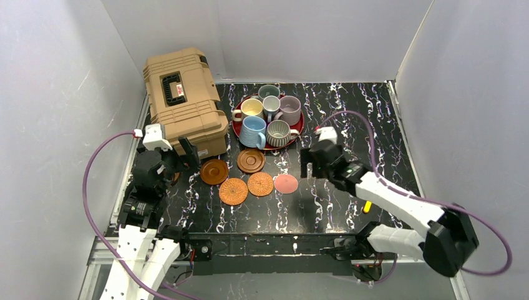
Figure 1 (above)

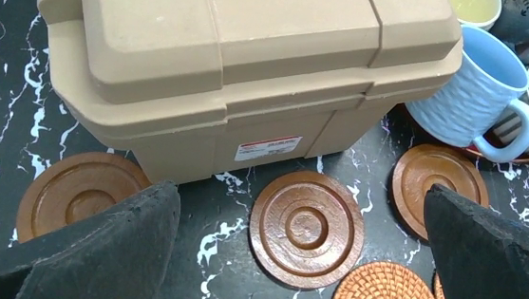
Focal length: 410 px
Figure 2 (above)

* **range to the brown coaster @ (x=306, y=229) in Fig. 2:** 0.387 m.
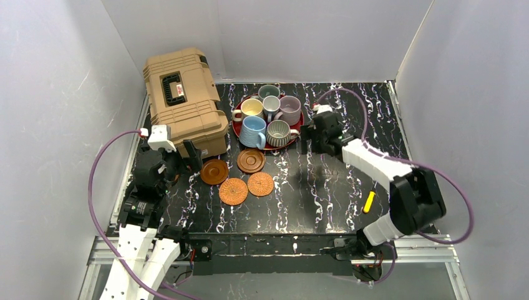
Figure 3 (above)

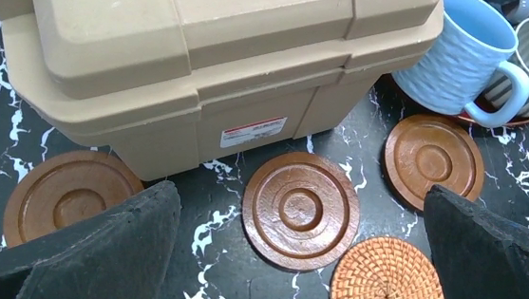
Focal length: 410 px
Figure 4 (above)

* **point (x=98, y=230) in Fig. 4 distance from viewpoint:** 0.100 m.
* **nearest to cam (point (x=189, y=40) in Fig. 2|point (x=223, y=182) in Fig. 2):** Point (x=189, y=40) in Fig. 2.
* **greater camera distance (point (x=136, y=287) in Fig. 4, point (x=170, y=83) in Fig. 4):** Point (x=170, y=83) in Fig. 4.
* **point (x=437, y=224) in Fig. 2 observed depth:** 0.129 m.
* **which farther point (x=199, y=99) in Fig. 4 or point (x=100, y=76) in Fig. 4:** Point (x=199, y=99) in Fig. 4.
